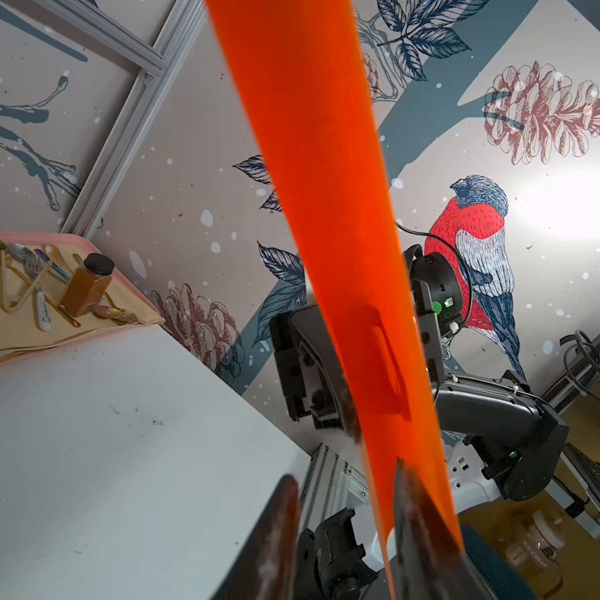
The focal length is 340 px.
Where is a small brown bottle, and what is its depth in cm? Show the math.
Pixel: (90, 282)
Opposite edges: (70, 314), (105, 255)
Span in pixels = √((105 - 70)² + (314 - 255)²) = 69 px
Real span ≈ 11.6 cm
Distance = focal length × real span / span in pixels = 340 × 11.6 / 69 = 57.2 cm
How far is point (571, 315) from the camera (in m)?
0.68
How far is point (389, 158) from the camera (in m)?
0.67
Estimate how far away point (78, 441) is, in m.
0.46
